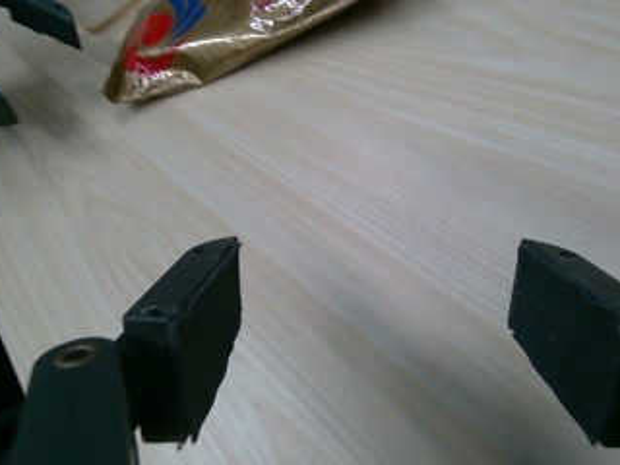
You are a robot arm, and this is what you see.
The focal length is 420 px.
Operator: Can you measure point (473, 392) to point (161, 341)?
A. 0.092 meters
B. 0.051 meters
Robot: A
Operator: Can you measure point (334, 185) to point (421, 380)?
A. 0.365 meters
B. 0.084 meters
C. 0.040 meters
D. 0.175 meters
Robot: B
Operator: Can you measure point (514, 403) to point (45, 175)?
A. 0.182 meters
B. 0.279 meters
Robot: B
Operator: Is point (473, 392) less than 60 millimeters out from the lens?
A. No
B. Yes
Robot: A
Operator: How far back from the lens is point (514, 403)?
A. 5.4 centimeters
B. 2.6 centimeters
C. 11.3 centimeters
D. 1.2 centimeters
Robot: C
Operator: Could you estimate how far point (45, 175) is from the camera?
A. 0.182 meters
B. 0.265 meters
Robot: B
